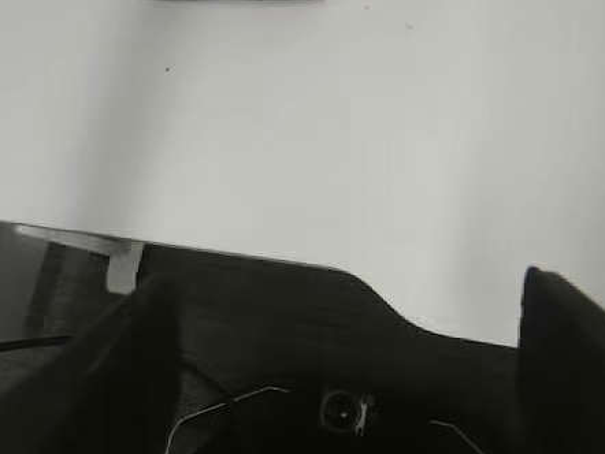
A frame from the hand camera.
Say the depth of the surface at <305, 26>. Tell me briefly.
Depth: 395 millimetres.
Say the depth of the surface at <158, 415>. Tell me briefly.
Depth: 111 millimetres.
Say the depth of the surface at <229, 52>. Tell me briefly.
Depth: 410 millimetres.
Say the depth of the surface at <29, 447>. Tell me briefly.
Depth: 74 millimetres.
